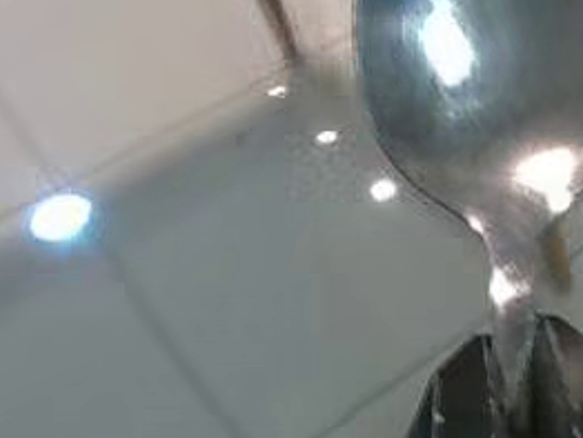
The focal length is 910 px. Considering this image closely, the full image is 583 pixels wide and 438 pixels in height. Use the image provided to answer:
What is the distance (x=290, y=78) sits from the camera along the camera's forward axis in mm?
1231

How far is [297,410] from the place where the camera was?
92.6 centimetres

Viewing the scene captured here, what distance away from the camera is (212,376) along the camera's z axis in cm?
97.5

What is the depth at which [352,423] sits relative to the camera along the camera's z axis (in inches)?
35.46

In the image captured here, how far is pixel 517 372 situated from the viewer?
0.292 feet

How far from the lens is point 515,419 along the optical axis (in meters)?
0.083

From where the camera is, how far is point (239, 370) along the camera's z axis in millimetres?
972

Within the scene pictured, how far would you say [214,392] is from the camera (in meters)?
0.963
